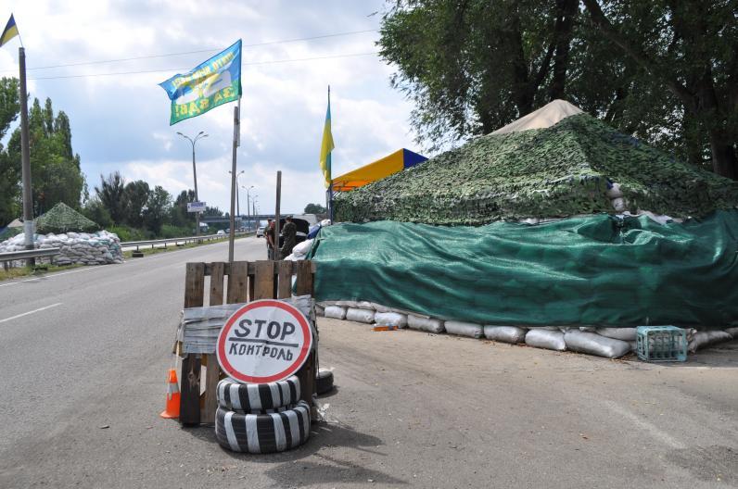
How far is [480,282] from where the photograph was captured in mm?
8164

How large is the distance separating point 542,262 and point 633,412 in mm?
3253

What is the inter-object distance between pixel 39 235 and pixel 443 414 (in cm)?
2315

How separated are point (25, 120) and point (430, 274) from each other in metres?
19.0

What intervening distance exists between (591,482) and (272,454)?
6.96 ft

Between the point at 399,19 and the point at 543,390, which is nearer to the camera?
the point at 543,390

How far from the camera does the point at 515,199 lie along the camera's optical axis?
9.73 m

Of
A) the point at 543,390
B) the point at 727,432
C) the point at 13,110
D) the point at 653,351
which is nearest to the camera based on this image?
the point at 727,432

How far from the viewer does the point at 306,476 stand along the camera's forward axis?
362cm

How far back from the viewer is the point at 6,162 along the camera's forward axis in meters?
47.4

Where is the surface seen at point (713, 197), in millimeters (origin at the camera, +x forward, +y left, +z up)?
(9992, -6077, 826)

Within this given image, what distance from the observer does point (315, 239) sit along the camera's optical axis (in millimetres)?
12070

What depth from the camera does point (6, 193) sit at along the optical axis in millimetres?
47875

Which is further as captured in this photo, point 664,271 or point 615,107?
point 615,107

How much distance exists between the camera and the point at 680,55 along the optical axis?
45.6ft

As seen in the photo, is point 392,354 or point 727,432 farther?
point 392,354

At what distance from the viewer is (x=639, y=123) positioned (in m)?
16.5

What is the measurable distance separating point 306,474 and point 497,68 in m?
17.6

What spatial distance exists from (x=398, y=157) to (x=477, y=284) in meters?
9.10

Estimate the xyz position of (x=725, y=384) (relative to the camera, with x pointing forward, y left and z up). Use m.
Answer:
(5.77, -3.63, -1.43)

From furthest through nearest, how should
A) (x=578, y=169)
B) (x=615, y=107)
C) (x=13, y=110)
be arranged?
(x=13, y=110) → (x=615, y=107) → (x=578, y=169)

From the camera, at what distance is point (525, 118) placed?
14.0 meters

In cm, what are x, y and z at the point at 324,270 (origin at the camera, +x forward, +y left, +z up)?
(1027, 80, -48)
